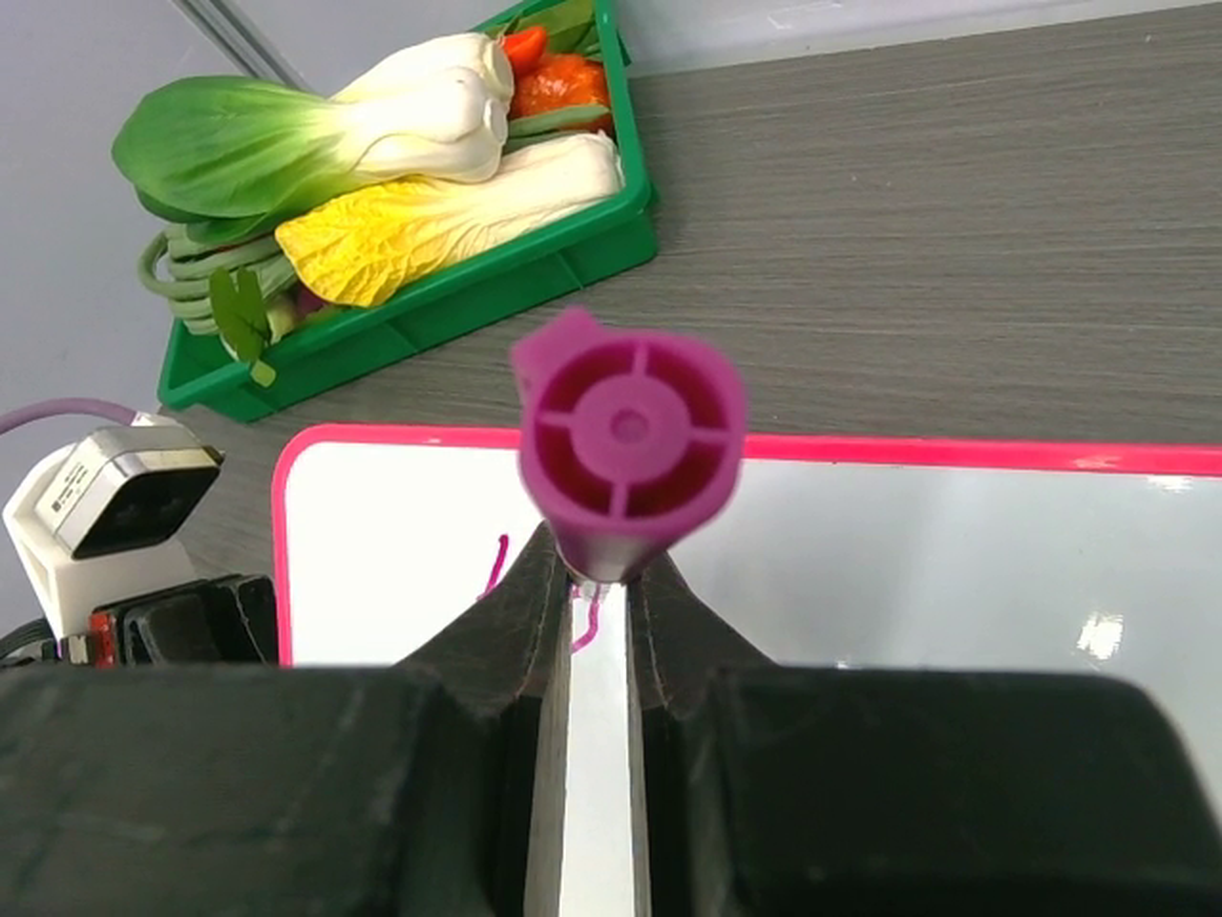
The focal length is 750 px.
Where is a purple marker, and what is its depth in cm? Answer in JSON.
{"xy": [634, 415], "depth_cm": 5.4}
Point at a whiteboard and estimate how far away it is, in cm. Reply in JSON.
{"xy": [854, 553], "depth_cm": 17.1}
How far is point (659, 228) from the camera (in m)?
0.472
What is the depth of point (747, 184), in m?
0.457
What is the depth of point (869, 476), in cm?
16.8
